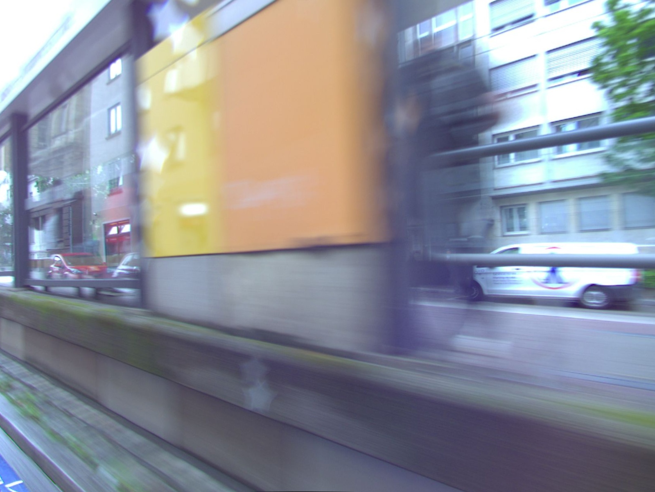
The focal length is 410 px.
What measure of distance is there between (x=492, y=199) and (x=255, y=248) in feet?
4.01

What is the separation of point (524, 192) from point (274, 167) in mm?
1122

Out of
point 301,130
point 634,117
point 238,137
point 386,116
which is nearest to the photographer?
point 634,117

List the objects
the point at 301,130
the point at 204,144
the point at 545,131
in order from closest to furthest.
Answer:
the point at 545,131, the point at 301,130, the point at 204,144

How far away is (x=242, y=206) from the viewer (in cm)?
248

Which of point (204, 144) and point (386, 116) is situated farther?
point (204, 144)

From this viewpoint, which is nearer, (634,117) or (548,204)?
(634,117)

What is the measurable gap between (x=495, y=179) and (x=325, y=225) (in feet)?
2.70

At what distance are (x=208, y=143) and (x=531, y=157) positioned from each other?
6.22 feet

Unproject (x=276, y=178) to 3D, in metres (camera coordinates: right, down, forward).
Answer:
(-0.25, -0.33, 2.02)

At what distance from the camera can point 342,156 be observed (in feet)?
6.34

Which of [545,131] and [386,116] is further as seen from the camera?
[386,116]

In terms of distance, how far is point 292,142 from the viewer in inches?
86.3

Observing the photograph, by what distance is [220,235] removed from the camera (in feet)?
8.13

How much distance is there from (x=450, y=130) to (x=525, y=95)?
52 centimetres

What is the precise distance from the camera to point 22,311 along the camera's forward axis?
190 inches

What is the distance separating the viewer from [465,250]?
162 cm

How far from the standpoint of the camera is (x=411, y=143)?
207cm

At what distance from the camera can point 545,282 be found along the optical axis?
1.54 m

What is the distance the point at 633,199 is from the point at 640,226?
0.09m

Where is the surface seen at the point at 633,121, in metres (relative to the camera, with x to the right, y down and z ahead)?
(0.98, -0.39, 1.37)

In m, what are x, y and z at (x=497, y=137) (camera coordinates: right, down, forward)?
(0.66, -0.41, 1.62)

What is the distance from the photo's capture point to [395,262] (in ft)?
5.79
